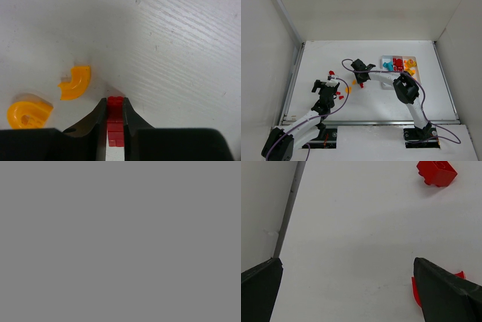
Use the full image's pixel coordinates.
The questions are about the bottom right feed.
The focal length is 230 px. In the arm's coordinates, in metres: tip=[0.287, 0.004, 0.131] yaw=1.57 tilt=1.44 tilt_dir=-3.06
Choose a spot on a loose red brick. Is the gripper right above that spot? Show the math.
Loose red brick: pixel (437, 170)
Where the gripper would land: (409, 301)
Gap right in the picture ≈ 0.062 m
Gap up in the picture ≈ 0.120 m
Picture right, in the arm's axes = (cos(yaw), sin(yaw)) = (cos(1.57), sin(1.57)) = (0.001, 1.000)
Picture up, in the arm's axes = (-sin(yaw), cos(yaw)) = (-1.000, 0.001)
Move = gap right · picture right + gap up · picture up = 0.062 · (0.001, 1.000) + 0.120 · (-1.000, 0.001) = (-0.120, 0.062) m
Goal = tip + move = (0.287, 0.004) + (-0.120, 0.062) = (0.167, 0.066) m
Distance to move = √((-0.120)² + 0.062²) = 0.135 m
Lined up (within 0.02 m)? 0.135 ≥ 0.02, so no
